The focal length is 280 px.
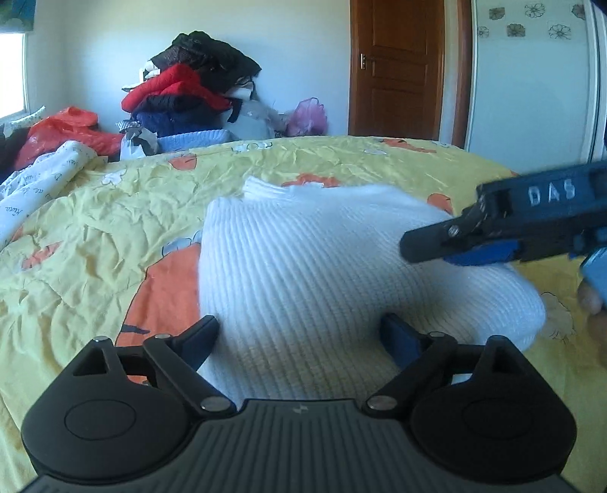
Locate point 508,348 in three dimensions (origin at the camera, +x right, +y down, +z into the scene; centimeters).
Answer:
(7.2, 3.4, 7.4)

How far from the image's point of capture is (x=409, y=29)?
1.73 m

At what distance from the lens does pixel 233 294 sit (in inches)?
5.69

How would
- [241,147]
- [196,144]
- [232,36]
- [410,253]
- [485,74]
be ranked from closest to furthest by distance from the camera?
[410,253], [241,147], [196,144], [485,74], [232,36]

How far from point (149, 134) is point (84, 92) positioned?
2.10 m

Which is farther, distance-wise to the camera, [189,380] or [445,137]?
[445,137]

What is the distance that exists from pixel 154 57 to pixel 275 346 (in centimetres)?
215.7

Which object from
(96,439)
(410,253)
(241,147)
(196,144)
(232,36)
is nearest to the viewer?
(96,439)

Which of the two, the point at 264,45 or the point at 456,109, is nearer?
the point at 456,109

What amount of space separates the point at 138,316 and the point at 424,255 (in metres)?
0.21

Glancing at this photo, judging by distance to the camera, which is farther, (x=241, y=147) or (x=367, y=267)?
(x=241, y=147)

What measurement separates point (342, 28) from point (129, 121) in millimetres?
1770

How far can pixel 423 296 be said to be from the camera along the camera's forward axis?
0.465ft

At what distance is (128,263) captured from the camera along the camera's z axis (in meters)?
0.26

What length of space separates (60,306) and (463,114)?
1.65m

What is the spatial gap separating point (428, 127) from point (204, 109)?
1.96 metres

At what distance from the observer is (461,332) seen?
4.98 inches

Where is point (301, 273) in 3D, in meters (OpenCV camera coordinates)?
(0.001, 0.011, 0.147)

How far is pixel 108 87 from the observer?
1.76 meters

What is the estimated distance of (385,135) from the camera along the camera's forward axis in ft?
7.45

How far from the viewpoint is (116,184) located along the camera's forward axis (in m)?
0.45

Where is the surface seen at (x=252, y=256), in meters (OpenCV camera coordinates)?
(-0.028, 0.003, 0.167)

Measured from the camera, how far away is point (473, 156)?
2.062 feet
